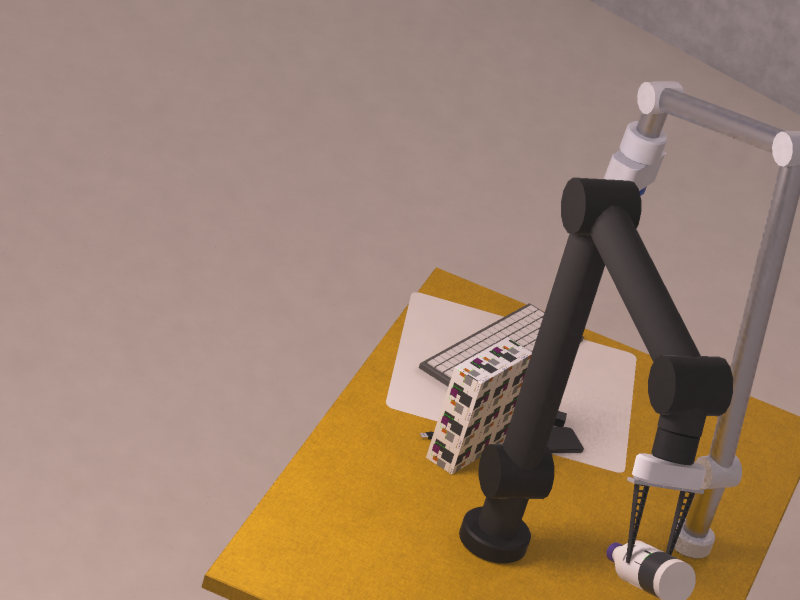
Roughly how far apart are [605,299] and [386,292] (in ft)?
1.958

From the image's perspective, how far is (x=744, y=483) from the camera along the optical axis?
5.365m

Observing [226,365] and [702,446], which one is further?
[226,365]

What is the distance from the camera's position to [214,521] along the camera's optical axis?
634.4cm

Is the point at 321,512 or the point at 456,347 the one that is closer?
the point at 321,512

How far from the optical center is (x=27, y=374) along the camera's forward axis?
6.621 meters

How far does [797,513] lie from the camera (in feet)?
22.746

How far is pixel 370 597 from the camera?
481.0cm

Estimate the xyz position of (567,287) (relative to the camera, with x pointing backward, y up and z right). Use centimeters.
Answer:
(-473.0, 2.0, 26.4)

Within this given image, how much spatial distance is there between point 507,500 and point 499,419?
0.299m

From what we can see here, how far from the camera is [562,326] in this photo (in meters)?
4.762

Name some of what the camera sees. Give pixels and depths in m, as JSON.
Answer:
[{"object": "box", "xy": [478, 405], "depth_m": 5.094}]

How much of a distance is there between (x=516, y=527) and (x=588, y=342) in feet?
2.427

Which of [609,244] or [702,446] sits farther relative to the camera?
[702,446]

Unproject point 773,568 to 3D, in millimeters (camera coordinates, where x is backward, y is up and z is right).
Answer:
(-6722, -601, 836)

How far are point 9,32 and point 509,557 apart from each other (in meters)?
3.368

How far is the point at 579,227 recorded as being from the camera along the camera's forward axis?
4647 millimetres

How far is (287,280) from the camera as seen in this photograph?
284.29 inches
